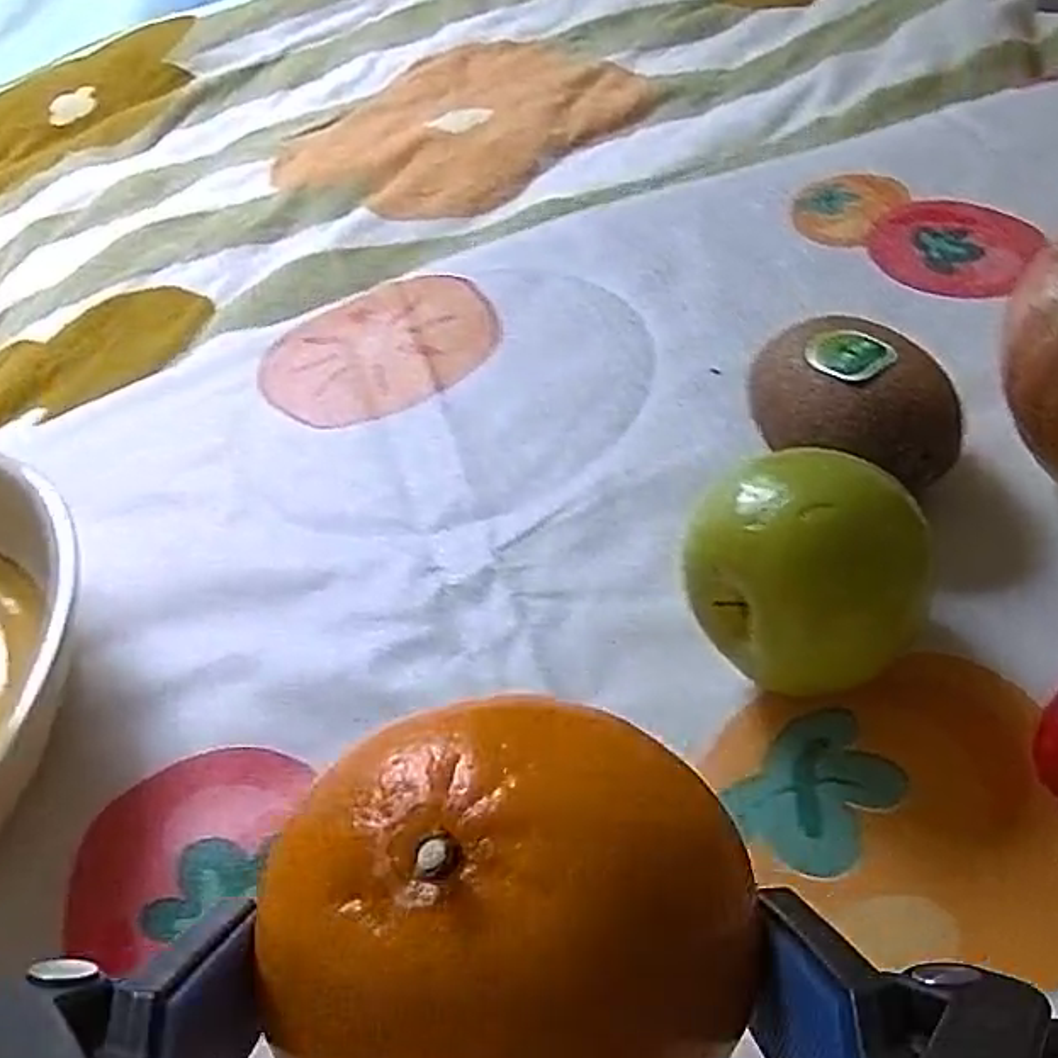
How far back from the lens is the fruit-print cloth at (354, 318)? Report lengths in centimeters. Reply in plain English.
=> Somewhere near 43.3 cm.
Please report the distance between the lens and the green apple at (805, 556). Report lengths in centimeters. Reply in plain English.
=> Estimated at 25.7 cm.
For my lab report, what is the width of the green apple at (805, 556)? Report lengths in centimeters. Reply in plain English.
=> It's about 5.4 cm across.
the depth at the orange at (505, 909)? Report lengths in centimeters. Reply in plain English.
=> Maybe 12.3 cm.
